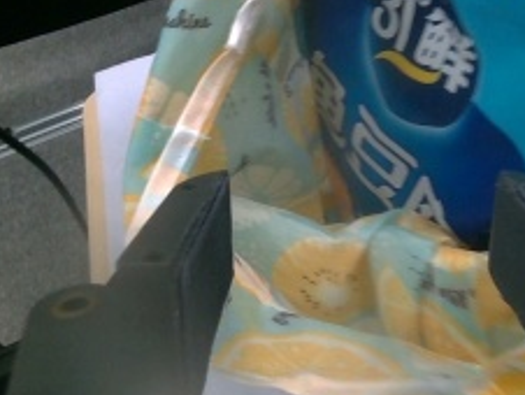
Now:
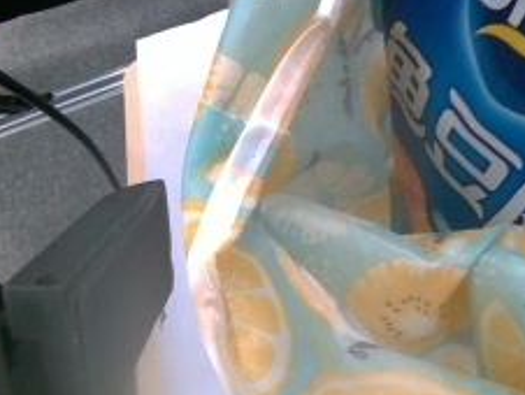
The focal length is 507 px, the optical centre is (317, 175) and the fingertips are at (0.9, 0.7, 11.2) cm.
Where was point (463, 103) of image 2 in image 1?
[370, 116]
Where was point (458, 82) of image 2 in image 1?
[365, 99]
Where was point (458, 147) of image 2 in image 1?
[370, 153]
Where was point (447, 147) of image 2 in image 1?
[361, 154]
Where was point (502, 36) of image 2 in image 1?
[392, 59]
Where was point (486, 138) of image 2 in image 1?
[389, 144]
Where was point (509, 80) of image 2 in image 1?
[400, 95]
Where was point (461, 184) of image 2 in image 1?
[374, 185]
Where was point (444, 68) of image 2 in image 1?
[354, 88]
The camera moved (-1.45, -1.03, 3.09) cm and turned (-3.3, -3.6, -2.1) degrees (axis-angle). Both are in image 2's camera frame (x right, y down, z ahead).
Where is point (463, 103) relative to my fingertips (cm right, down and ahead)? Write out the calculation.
In image 1: (370, 116)
Lens distortion: small
With the camera's turn undone = (370, 116) rotated by (3.3, 3.6, 2.1) degrees = (406, 88)
Parallax in x = 406 - 463 = -57 px
Pixels from centre = 406 - 317 = 89 px
Depth = (focal length × move right - pixels from centre × move ahead) / parallax = (507 × (-1.45) - 89 × 3.09) / (-57) = (-735.15 - 275.01) / (-57) = -1010.16 / (-57) = 17.7 cm
Right of the camera = (x - centre x) × depth / focal length = (463 - 317) × 17.7 / 507 = 5.1 cm
Down from the camera = (y - centre y) × depth / focal length = (103 - 175) × 17.7 / 507 = -2.5 cm
Offset = (right, down, depth) - fingertips = (5.1, -2.5, 17.7) - (0.9, 0.7, 11.2) = (4.2, -3.2, 6.5) cm
Between the fingers? no
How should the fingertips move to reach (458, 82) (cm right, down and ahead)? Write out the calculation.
In image 1: (365, 99)
Lens distortion: small
With the camera's turn undone = (365, 99) rotated by (3.3, 3.6, 2.1) degrees = (401, 71)
Parallax in x = 401 - 458 = -57 px
Pixels from centre = 401 - 317 = 84 px
Depth = (focal length × move right - pixels from centre × move ahead) / parallax = (507 × (-1.45) - 84 × 3.09) / (-57) = (-735.15 - 259.56) / (-57) = -994.71 / (-57) = 17.5 cm
Right of the camera = (x - centre x) × depth / focal length = (458 - 317) × 17.5 / 507 = 4.9 cm
Down from the camera = (y - centre y) × depth / focal length = (82 - 175) × 17.5 / 507 = -3.2 cm
Offset = (right, down, depth) - fingertips = (4.9, -3.2, 17.5) - (0.9, 0.7, 11.2) = (4.0, -3.9, 6.3) cm
Between the fingers? no
